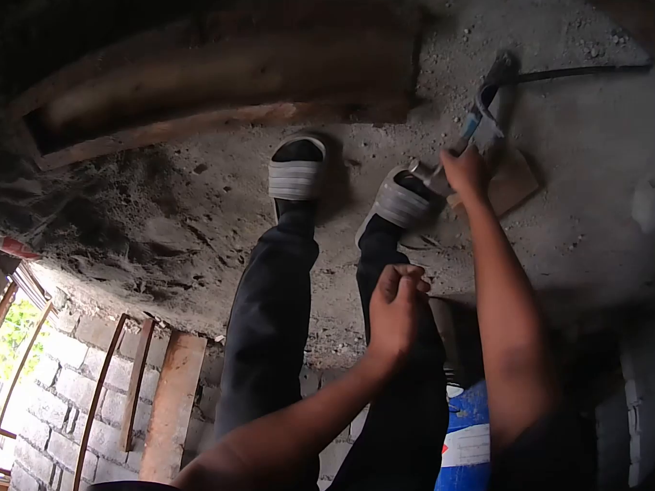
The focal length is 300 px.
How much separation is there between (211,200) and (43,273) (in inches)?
56.63

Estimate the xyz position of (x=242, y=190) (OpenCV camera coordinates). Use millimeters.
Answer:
(-207, -136, 698)

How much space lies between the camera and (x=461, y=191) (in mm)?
417

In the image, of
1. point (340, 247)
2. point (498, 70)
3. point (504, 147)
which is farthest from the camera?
point (340, 247)

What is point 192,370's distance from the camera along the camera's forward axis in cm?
124.9

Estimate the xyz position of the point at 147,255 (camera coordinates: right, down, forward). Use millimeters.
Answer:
(-575, 37, 826)

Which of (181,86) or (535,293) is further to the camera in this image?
(181,86)

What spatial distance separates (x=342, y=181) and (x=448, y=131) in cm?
26.7

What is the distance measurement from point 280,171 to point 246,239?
0.286 meters

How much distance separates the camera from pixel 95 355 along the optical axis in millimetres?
1244

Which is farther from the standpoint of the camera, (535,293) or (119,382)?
(119,382)

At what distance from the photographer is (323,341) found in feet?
4.248

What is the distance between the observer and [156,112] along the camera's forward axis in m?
0.468

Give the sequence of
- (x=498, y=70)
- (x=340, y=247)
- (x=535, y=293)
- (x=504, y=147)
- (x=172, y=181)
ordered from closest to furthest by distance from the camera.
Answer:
(x=535, y=293)
(x=498, y=70)
(x=504, y=147)
(x=172, y=181)
(x=340, y=247)

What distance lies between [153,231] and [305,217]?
1.656 ft

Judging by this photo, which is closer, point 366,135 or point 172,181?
point 366,135

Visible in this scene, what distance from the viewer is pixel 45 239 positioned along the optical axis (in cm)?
66.6

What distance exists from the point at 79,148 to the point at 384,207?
2.322 ft

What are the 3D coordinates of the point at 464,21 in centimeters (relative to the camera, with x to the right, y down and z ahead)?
(26.5, -39.6, 37.7)

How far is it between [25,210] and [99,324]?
1.154 meters

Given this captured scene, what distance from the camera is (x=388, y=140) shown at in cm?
58.7

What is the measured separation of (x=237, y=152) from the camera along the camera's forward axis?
624 millimetres

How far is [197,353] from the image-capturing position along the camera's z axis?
1314mm
